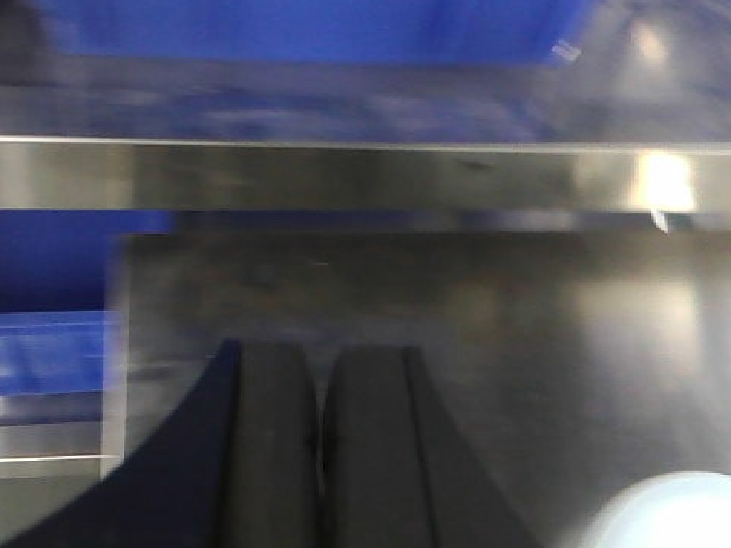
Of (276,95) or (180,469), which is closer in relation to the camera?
(180,469)

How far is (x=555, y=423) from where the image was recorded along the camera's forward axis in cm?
45.6

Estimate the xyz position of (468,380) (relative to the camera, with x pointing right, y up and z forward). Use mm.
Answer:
(59, -62, 456)

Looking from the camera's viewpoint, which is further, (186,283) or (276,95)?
(186,283)

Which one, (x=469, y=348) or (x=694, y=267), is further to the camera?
(x=694, y=267)

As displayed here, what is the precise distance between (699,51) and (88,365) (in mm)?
603

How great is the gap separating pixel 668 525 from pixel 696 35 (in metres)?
0.316

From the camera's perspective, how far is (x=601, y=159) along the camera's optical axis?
450 mm

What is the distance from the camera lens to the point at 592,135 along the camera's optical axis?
0.448 metres

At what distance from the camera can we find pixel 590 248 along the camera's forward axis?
53.2 cm

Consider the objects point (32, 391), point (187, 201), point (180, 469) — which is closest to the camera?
point (180, 469)

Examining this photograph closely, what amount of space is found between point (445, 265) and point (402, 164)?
9.1cm

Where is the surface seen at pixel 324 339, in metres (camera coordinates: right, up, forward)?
(-0.025, -0.038, 0.448)

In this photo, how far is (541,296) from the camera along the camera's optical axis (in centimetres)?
50.0

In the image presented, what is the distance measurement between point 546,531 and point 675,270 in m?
0.214

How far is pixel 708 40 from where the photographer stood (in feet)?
1.746

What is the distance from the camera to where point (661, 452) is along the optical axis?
0.462 meters

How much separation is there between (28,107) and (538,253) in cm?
32.8

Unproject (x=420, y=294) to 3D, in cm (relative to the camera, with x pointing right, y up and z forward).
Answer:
(3.4, -1.3, 48.0)

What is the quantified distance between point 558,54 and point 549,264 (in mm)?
135

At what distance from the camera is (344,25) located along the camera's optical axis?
1.400ft

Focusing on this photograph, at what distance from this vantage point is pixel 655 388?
0.485 metres

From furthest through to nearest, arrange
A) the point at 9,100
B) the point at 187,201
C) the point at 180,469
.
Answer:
the point at 187,201 > the point at 9,100 > the point at 180,469
